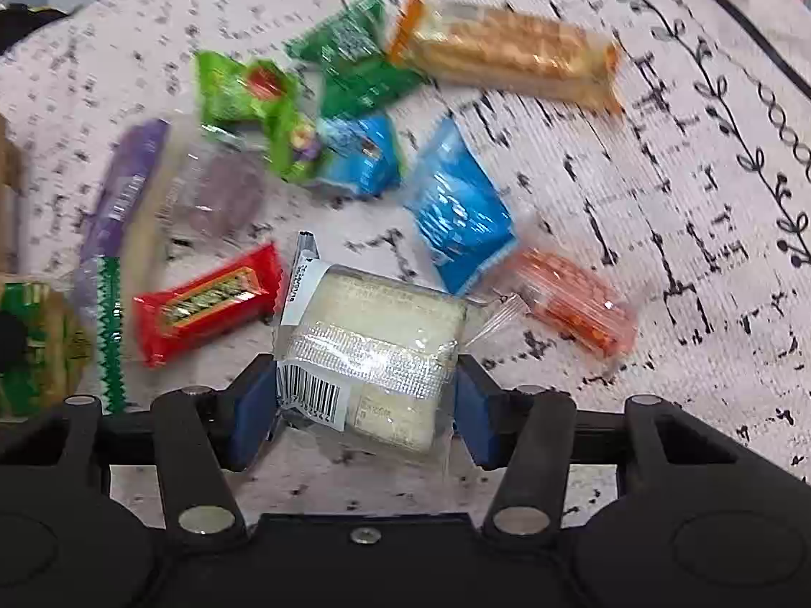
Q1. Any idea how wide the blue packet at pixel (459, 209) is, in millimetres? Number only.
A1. 34

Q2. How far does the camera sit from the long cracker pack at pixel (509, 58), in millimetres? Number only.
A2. 210

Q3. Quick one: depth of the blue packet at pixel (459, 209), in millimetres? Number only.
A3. 194

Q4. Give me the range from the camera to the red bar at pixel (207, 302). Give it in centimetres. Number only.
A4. 21.1

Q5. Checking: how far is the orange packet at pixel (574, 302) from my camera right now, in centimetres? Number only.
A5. 17.8

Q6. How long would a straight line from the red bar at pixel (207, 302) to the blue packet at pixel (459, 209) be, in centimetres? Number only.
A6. 10.6

